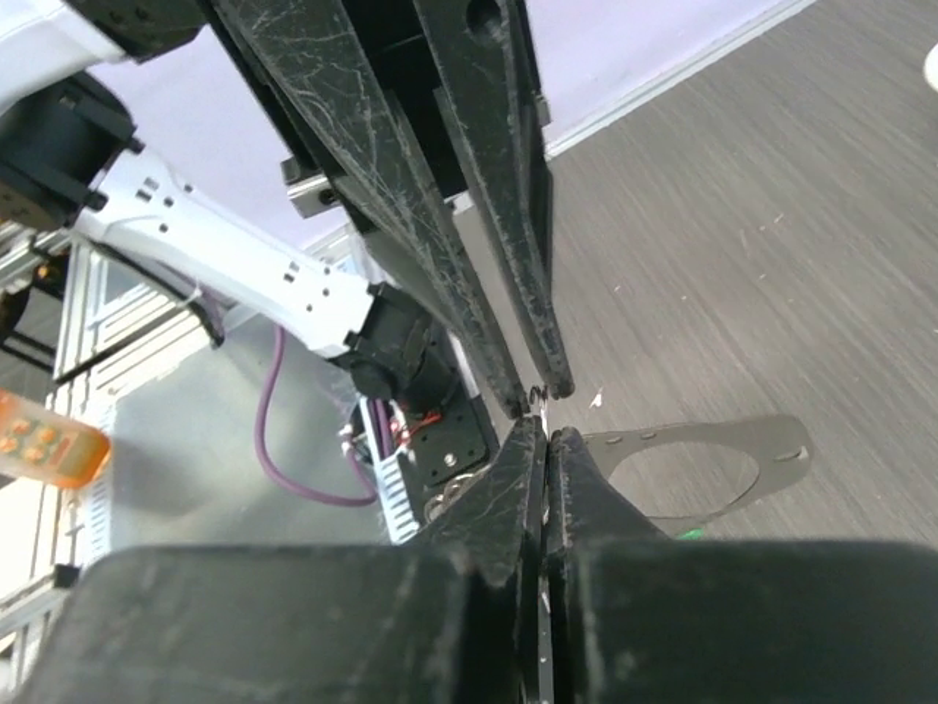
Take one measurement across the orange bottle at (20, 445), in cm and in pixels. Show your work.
Physical span ~ 8.0 cm
Edge pixels: (11, 475), (35, 404)
Apparent span = sqrt((35 - 11)**2 + (475 - 404)**2) = 75 px
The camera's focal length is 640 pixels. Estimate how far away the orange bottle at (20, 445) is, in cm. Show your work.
Depth = focal length * physical span / apparent span = 640 * 8.0 / 75 = 68.3 cm
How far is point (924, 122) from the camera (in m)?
0.598
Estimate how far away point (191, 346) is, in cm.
82.8
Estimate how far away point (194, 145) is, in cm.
68.2
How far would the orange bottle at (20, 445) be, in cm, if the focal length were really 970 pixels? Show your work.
Depth = focal length * physical span / apparent span = 970 * 8.0 / 75 = 103.5 cm
